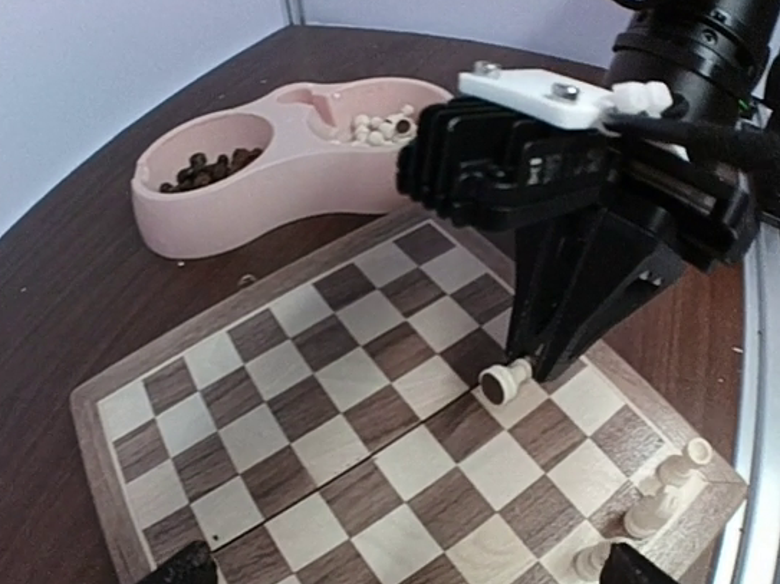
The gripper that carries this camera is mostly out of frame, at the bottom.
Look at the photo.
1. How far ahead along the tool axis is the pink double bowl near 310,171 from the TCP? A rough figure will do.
Approximately 30 centimetres
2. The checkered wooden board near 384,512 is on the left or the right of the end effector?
Left
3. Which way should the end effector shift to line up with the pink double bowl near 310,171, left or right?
Left
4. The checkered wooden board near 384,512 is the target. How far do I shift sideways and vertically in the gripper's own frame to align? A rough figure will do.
Left: 1 centimetre, then down: 8 centimetres
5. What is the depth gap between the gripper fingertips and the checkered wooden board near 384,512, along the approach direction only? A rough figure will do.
Approximately 9 centimetres
